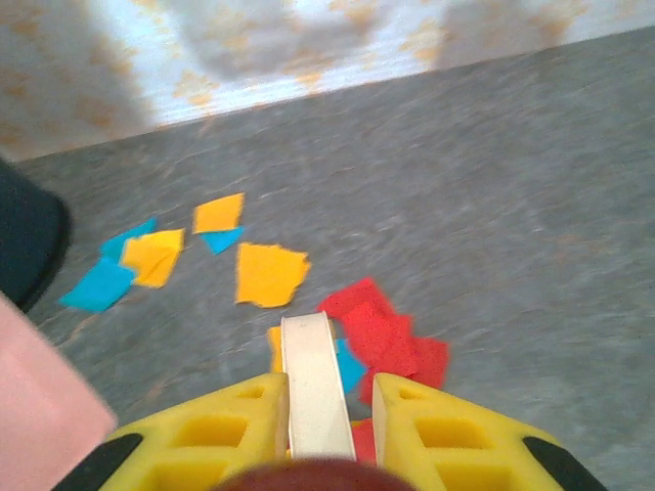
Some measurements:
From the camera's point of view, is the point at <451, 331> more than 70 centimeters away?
no
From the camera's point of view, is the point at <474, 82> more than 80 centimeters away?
no
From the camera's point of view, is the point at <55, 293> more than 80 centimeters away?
no
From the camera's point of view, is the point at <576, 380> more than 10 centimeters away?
yes
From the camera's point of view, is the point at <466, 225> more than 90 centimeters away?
no
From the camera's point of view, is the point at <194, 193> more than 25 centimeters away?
yes
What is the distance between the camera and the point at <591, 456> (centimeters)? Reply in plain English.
Roughly 24.7 centimeters.
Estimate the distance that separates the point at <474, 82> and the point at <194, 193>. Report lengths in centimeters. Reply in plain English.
Around 34.3 centimeters.
